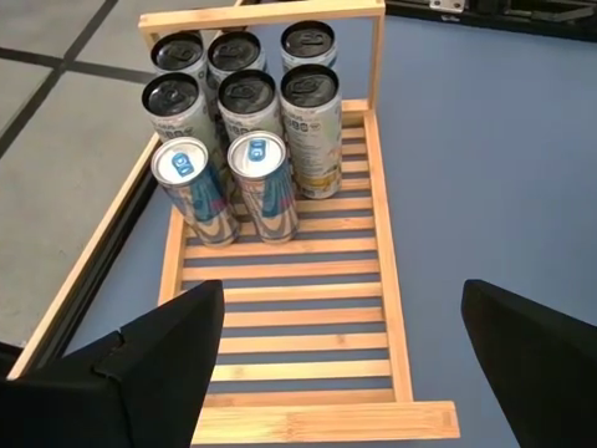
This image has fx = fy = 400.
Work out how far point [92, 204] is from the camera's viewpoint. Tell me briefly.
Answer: Roughly 156.9 centimeters.
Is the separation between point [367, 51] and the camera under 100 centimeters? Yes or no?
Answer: yes
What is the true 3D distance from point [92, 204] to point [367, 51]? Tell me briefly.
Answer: Approximately 133.4 centimeters.
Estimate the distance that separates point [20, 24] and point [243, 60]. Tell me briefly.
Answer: Roughly 246.1 centimeters in a straight line.
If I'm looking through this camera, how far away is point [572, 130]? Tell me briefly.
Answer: Its depth is about 50.6 centimeters.
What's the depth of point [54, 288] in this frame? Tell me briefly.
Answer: The depth is 141.9 centimeters.
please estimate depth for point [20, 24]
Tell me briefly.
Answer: About 217.0 centimeters.
